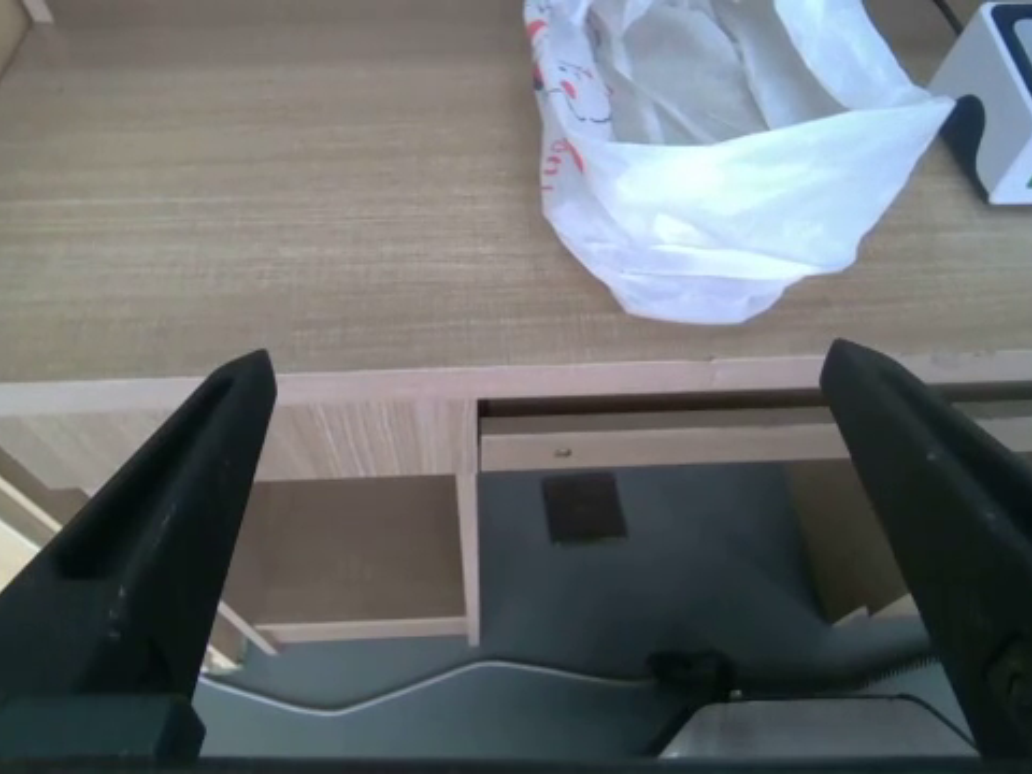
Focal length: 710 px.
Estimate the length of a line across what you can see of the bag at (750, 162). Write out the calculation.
Actual size ~ 17.9 cm
Edges: (542, 162), (916, 162)
Apparent size = 916 - 542 = 374 px
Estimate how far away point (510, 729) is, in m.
0.90
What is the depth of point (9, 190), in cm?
41.1
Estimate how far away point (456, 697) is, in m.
0.92
